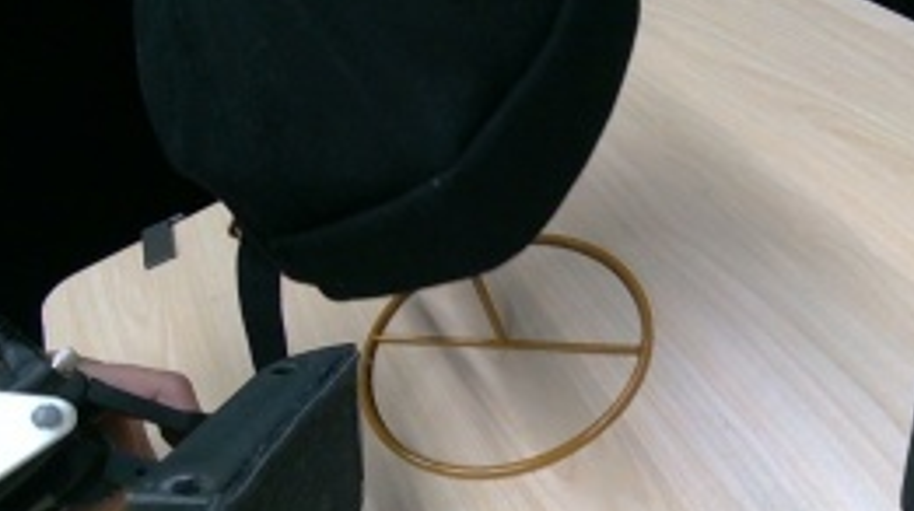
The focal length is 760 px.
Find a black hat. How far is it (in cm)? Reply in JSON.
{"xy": [376, 85], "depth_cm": 19.9}
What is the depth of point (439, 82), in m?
0.199
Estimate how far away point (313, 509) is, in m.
0.081
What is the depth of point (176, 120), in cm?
22.7
